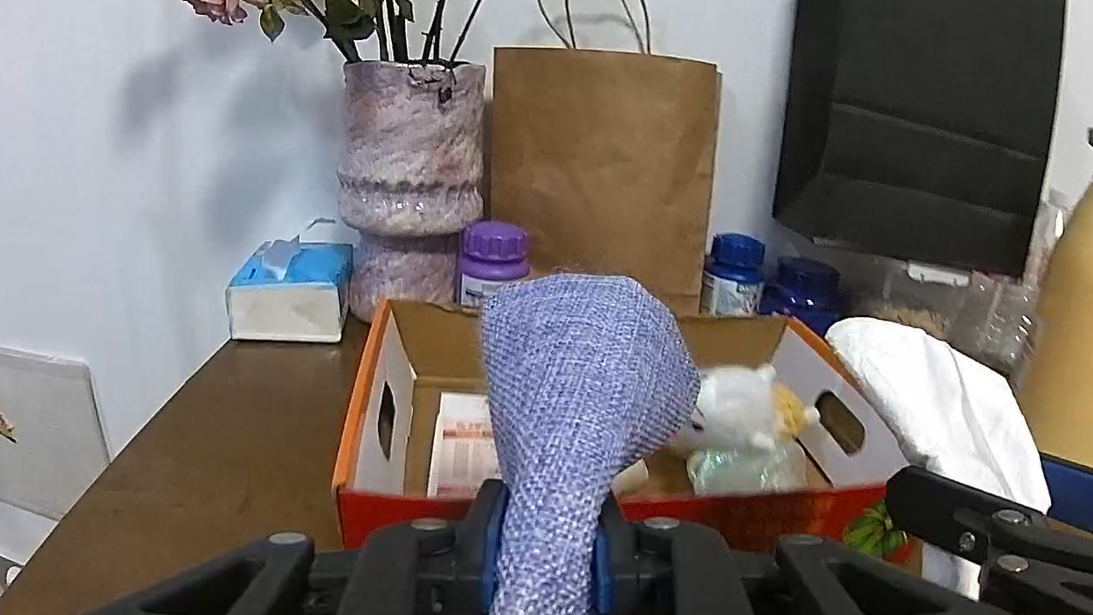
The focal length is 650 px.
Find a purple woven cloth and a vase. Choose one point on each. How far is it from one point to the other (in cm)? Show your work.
Purple woven cloth: at (587, 363), depth ≈ 15.5 cm
Vase: at (412, 159), depth ≈ 51.2 cm
Offset across the image ≈ 19.1 cm
Depth offset = 51.2 - 15.5 = 35.7 cm
Total distance = √(offset across the image² + depth offset²) = √(19.1² + 35.7²) = 40.5 cm
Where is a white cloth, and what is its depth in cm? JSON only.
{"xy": [955, 419], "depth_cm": 17.2}
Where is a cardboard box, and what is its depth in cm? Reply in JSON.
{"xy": [422, 348], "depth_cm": 48.3}
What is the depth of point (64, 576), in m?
0.262
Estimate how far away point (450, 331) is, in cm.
48.1
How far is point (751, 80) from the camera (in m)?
0.595
